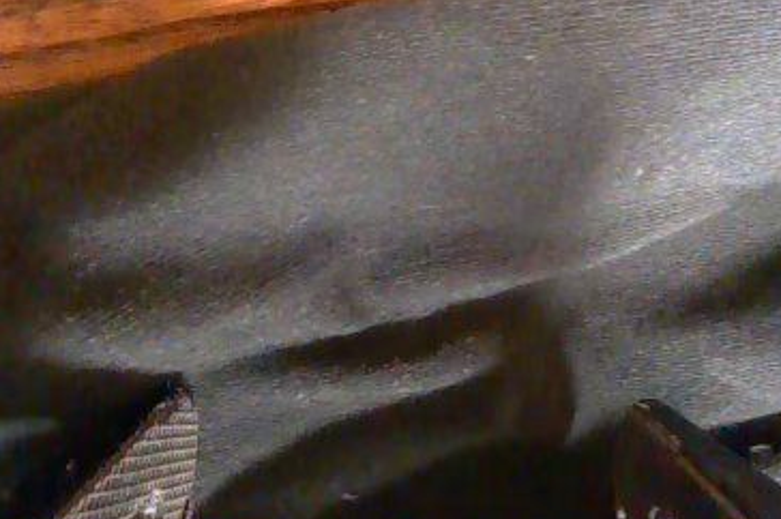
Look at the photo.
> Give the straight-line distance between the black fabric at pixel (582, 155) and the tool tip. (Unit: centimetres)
4 centimetres
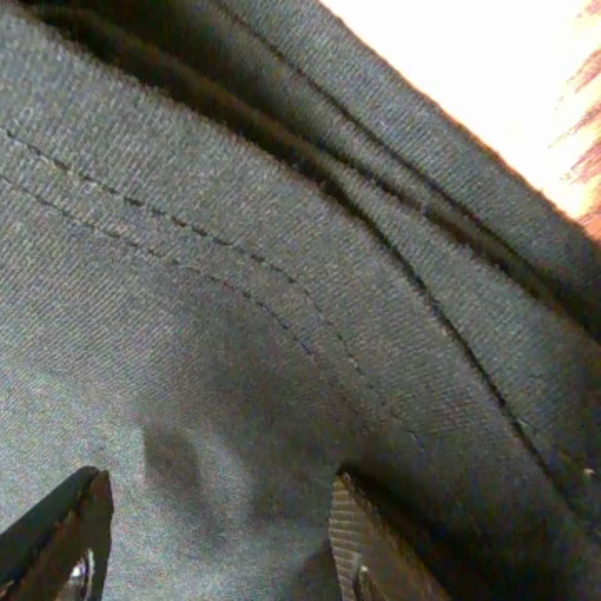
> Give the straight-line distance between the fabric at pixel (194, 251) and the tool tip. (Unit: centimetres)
5 centimetres
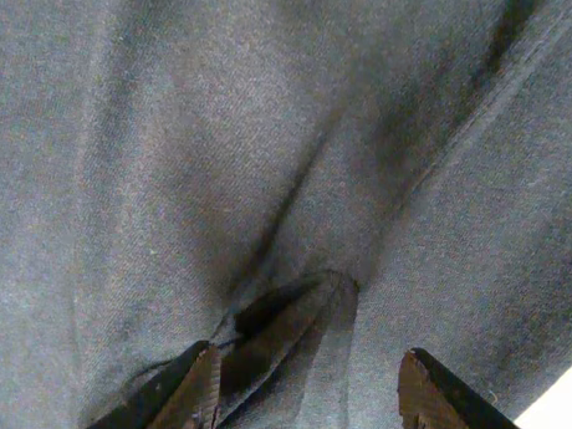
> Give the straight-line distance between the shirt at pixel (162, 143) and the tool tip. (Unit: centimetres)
7 centimetres
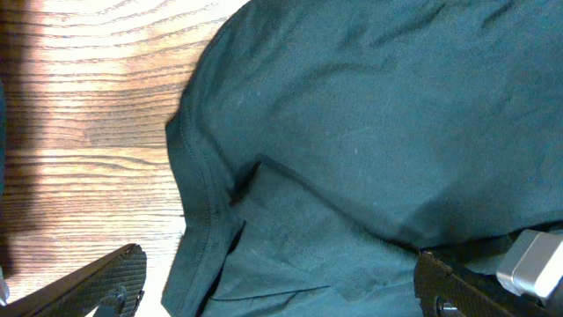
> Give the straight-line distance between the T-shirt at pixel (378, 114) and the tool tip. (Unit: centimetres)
16 centimetres
